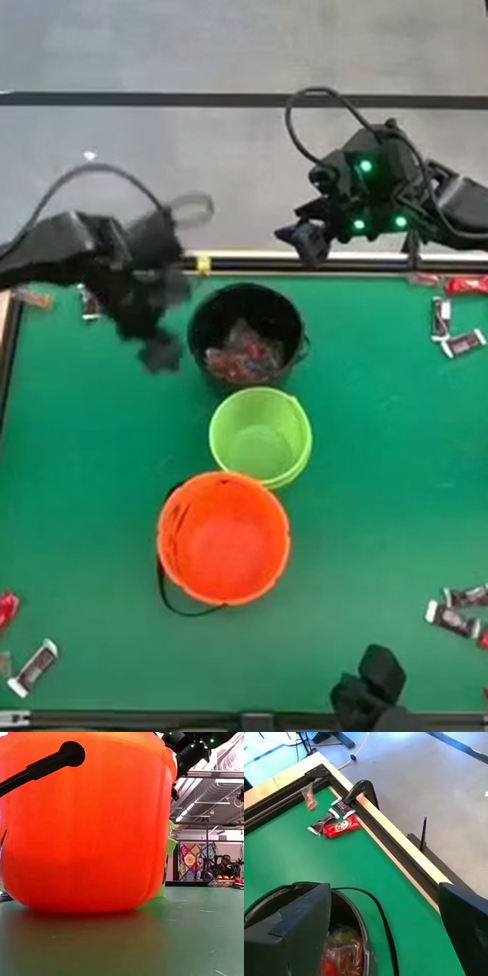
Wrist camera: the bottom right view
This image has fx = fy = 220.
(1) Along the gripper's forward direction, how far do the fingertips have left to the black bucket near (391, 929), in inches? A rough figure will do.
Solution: It's 8 in.
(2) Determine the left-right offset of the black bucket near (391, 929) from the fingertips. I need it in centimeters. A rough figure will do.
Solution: 3 cm to the right, more or less.
